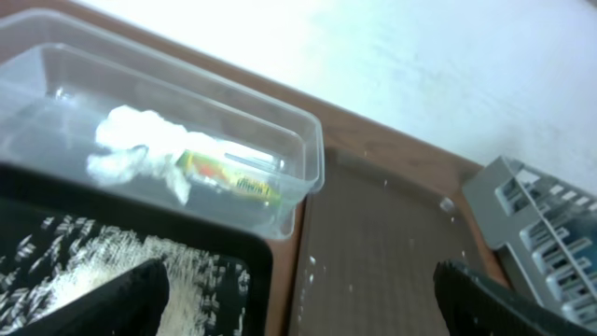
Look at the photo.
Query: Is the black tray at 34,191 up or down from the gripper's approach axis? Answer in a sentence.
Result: In the gripper frame, pointing straight at the black tray at 34,191 requires the gripper to move down.
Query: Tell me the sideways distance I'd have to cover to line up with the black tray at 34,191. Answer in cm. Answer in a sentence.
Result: For the fingers to line up with the black tray at 34,191, the hand should shift 23.3 cm to the left.
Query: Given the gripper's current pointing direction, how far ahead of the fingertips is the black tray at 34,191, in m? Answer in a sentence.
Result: The along-axis distance from the fingertips to the black tray at 34,191 works out to 0.155 m.
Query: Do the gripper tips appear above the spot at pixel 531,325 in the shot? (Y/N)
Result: Y.
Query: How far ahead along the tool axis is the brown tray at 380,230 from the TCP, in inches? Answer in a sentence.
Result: Looking down the gripper's axis, the fingertips are behind the brown tray at 380,230 by 11.1 in.
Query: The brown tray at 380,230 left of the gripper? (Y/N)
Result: N.
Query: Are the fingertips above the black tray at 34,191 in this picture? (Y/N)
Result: N.
